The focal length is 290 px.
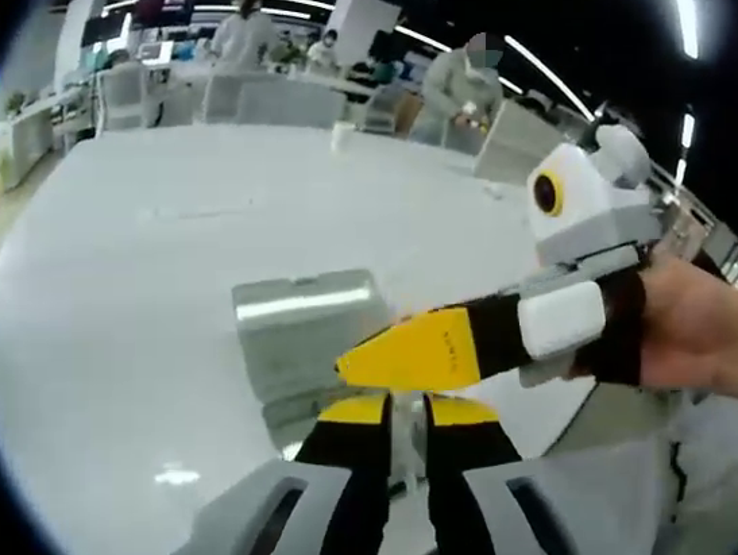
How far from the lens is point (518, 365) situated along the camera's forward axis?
0.086 meters

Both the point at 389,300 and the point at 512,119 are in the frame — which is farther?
the point at 512,119

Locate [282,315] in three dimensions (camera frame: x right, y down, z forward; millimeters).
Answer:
(-89, 39, 284)

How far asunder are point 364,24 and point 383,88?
8.183 feet

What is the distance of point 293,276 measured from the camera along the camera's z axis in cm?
41.1

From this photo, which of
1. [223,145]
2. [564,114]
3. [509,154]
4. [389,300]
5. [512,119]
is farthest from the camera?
[564,114]

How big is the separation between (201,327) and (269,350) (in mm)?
117

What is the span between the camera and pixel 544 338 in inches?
3.21

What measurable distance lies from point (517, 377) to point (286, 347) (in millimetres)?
329

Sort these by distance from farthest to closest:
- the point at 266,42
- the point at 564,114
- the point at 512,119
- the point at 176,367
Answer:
the point at 564,114 → the point at 266,42 → the point at 512,119 → the point at 176,367

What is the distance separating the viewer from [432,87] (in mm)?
1243

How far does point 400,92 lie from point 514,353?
3.098 m

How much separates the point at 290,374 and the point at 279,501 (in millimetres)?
224

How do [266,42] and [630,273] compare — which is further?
[266,42]

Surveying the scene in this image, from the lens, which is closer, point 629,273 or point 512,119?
point 629,273

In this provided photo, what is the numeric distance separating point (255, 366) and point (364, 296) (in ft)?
0.486

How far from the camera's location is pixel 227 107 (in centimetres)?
119.7

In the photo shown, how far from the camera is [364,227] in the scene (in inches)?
21.99

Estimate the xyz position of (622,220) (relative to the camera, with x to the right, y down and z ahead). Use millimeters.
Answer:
(116, -26, 92)

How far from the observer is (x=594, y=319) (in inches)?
3.02

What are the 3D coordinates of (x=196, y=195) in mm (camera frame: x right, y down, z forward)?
(-358, -163, 492)

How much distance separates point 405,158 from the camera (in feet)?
3.249

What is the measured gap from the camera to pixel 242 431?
23.6 cm
